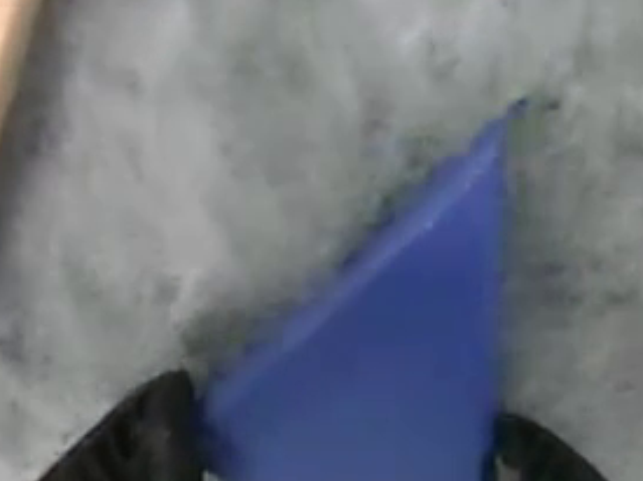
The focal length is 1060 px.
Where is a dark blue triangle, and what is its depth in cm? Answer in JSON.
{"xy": [349, 421], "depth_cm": 11.6}
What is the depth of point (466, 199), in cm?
10.6
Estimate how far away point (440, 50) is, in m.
0.10
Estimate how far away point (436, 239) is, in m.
0.11
